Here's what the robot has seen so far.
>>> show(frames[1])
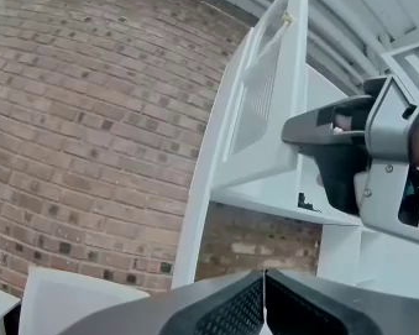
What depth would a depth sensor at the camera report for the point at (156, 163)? It's 75.5cm away.
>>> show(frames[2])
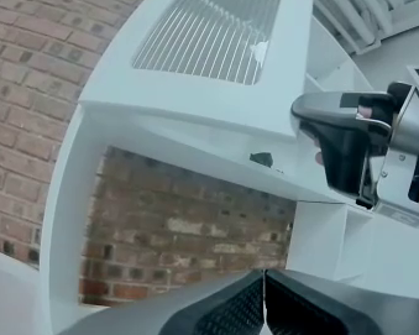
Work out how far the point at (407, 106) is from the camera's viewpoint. It's roughly 9.2cm from the lens.
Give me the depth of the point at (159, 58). About 29.1cm from the camera.
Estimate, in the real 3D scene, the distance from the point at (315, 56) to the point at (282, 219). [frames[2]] The distance is about 76.1cm.
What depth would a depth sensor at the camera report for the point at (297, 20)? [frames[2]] Roughly 23.4cm from the viewpoint.
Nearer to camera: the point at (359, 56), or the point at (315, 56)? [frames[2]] The point at (315, 56).
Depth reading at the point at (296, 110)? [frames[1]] About 20.2cm from the camera.
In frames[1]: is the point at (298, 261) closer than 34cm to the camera no
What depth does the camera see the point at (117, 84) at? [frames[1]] That's 76.4cm.
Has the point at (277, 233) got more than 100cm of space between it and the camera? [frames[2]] no
